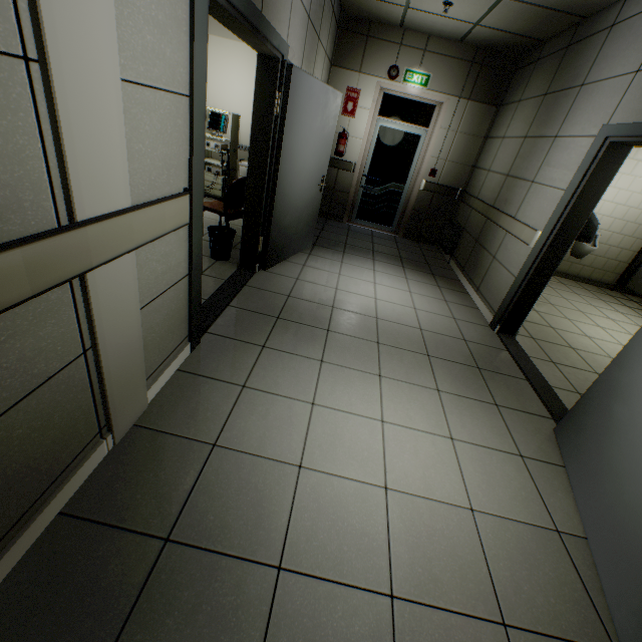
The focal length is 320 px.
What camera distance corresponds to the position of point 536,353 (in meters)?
3.64

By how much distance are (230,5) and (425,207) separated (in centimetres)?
558

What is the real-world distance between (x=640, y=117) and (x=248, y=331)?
3.64 m

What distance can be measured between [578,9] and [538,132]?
115cm

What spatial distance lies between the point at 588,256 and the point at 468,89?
4.18m

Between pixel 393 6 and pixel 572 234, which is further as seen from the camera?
pixel 393 6

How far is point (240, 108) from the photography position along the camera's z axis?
244 inches

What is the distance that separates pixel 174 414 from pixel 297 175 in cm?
298

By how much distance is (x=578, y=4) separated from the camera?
11.1 ft

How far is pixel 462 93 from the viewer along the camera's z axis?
18.6 feet

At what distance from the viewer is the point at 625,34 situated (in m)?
2.97

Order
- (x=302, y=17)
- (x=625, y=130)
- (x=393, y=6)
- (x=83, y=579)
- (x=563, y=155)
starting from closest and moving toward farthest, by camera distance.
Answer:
1. (x=83, y=579)
2. (x=625, y=130)
3. (x=302, y=17)
4. (x=563, y=155)
5. (x=393, y=6)

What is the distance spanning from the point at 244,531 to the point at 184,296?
4.63 feet

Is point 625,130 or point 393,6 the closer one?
point 625,130

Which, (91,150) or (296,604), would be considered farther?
(296,604)

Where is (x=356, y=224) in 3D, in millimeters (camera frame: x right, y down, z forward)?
(787, -2140, 7098)

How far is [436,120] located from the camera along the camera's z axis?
5.93 meters

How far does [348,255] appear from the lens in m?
5.18

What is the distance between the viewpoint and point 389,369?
2.78 m

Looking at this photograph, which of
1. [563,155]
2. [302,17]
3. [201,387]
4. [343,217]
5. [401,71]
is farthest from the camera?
[343,217]

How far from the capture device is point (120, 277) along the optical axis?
1.39 meters

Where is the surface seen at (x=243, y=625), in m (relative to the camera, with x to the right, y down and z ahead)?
(-0.29, 1.15, 1.21)

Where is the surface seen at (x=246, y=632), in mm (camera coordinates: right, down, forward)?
(-278, 1159, 1194)
